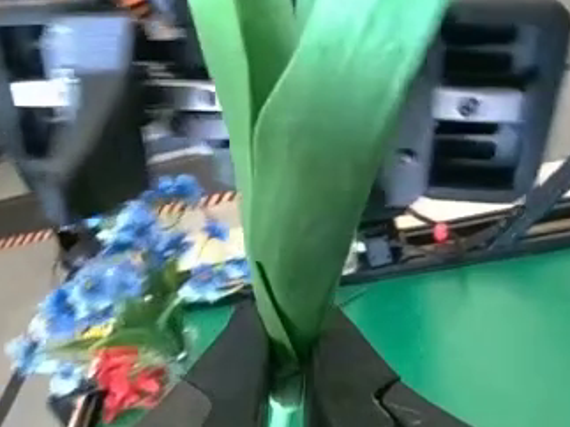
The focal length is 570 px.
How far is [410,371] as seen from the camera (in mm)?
625

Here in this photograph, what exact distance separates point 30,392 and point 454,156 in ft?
7.322

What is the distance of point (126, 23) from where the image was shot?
6.61 inches

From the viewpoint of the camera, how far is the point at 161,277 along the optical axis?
0.474 m

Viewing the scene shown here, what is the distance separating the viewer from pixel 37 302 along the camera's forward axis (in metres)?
2.538

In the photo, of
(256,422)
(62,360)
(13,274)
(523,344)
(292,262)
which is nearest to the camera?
(256,422)

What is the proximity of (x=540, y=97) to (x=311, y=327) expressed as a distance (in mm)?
121

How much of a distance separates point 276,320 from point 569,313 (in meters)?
0.624

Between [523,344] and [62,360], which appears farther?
[523,344]

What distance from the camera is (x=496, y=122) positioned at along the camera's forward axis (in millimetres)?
180

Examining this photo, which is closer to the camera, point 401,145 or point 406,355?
point 401,145

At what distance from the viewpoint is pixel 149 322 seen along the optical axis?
488 millimetres

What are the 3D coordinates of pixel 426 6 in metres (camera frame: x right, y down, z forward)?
(0.017, -0.026, 0.074)

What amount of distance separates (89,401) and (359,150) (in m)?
0.705

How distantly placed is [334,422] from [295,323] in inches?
1.05

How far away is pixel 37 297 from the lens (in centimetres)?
256.5

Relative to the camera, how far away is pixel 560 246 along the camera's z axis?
2.343ft

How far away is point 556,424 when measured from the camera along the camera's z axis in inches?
21.14

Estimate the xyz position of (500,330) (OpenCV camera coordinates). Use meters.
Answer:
(0.229, 0.127, 0.639)

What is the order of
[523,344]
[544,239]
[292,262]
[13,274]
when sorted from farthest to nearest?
[13,274] → [544,239] → [523,344] → [292,262]

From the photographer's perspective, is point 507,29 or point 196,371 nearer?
point 196,371

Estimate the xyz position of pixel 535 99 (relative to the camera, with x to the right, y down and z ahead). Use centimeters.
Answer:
(7.2, -3.3, 17.7)
